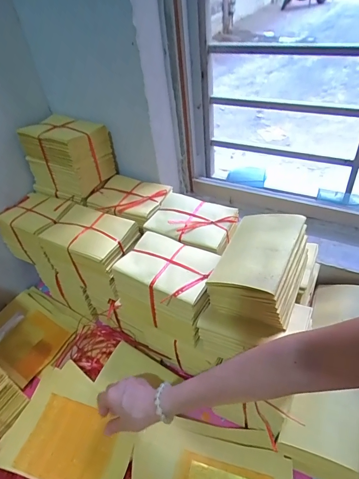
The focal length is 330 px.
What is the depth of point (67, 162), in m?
0.700
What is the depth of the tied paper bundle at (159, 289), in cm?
61.5
